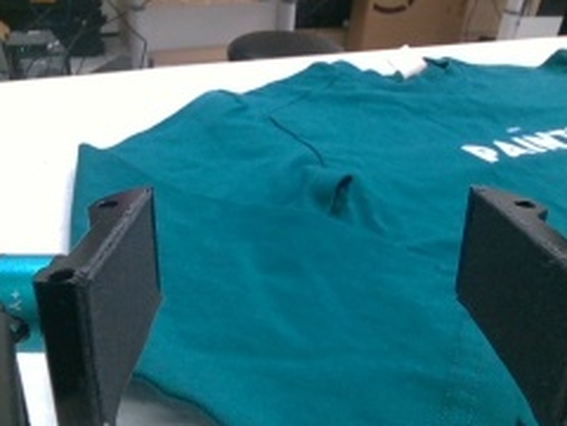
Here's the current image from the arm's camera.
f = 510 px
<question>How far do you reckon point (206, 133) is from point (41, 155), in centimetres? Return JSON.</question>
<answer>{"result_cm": 9.3}</answer>
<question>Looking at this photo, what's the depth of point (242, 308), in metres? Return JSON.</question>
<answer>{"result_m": 0.179}</answer>
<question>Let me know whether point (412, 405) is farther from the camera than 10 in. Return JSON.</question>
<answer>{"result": false}</answer>
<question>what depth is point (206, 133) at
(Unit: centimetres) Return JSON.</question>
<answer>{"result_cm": 30.2}</answer>
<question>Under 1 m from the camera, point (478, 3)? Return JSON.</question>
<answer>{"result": false}</answer>
